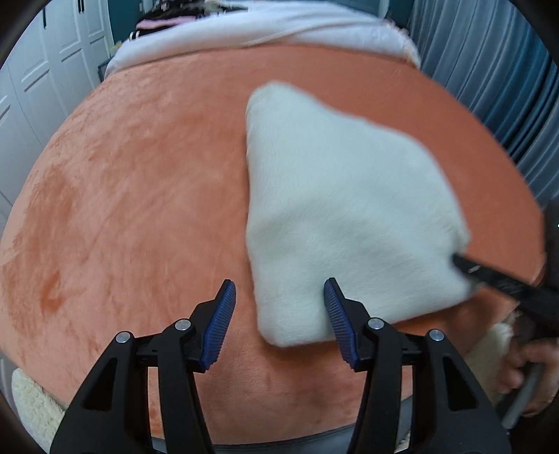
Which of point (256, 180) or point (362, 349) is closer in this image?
point (362, 349)

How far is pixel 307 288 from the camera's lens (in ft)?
0.455

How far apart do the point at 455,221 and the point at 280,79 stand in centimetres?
47.1

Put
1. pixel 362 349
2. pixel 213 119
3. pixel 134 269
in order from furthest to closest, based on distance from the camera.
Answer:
pixel 213 119 > pixel 134 269 > pixel 362 349

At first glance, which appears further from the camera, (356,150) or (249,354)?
(356,150)

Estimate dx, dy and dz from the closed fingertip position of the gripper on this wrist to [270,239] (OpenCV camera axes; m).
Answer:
(-0.006, -0.026, 0.029)

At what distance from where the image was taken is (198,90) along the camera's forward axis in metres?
0.386

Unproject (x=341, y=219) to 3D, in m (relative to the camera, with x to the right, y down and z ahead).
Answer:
(0.047, -0.006, 0.157)

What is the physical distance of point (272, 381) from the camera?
14.3 cm

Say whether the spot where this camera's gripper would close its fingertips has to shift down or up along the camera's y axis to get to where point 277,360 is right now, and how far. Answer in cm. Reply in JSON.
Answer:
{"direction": "down", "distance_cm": 7.5}

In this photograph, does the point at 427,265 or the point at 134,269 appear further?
the point at 134,269

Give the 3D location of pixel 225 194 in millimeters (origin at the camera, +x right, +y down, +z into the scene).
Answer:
(-61, -38, 238)

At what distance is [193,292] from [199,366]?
12.6cm

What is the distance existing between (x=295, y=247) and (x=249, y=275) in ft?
0.202

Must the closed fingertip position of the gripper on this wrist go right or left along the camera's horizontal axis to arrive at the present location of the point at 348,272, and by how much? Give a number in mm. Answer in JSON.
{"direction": "right", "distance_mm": 50}

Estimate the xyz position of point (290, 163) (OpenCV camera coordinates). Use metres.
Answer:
(0.009, -0.056, 0.181)

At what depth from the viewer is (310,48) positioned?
683mm

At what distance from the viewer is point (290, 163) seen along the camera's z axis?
7.13 inches

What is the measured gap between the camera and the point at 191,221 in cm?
21.7

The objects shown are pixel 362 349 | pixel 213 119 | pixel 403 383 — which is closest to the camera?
pixel 362 349

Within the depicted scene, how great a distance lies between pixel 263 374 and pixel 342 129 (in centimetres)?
25.6

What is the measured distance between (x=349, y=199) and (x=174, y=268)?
0.557 ft

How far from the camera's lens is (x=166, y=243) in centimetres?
20.1

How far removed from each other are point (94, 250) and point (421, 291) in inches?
13.41

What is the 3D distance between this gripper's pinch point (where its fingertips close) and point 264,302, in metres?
0.023

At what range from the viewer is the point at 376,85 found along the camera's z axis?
19.60 inches

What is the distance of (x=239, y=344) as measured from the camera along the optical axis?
158mm
